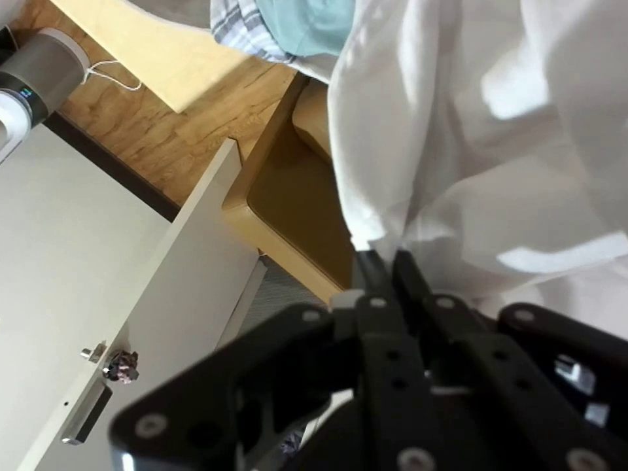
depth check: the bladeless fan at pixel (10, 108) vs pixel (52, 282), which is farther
pixel (52, 282)

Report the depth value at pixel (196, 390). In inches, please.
around 3.6 inches

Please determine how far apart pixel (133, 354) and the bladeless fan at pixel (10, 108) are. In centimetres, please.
around 97.9 centimetres

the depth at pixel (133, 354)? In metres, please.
around 1.525 metres

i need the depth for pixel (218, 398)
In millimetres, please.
around 91 millimetres

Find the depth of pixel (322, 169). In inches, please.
around 44.2 inches

